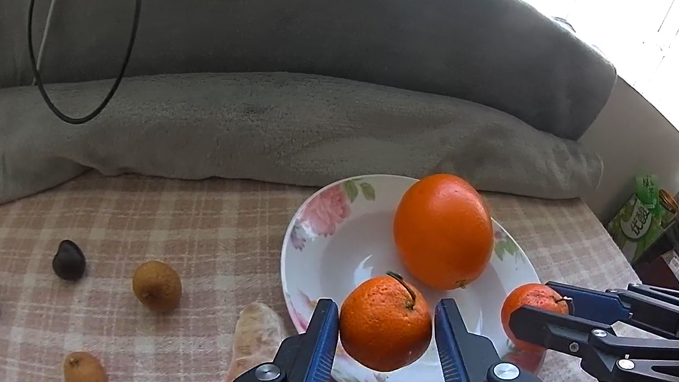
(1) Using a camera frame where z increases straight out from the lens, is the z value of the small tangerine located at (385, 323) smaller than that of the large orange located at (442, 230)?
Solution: yes
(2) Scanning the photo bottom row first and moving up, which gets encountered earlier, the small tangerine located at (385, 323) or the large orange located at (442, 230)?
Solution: the small tangerine
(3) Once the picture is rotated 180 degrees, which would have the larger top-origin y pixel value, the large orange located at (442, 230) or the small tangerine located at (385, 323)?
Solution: the large orange
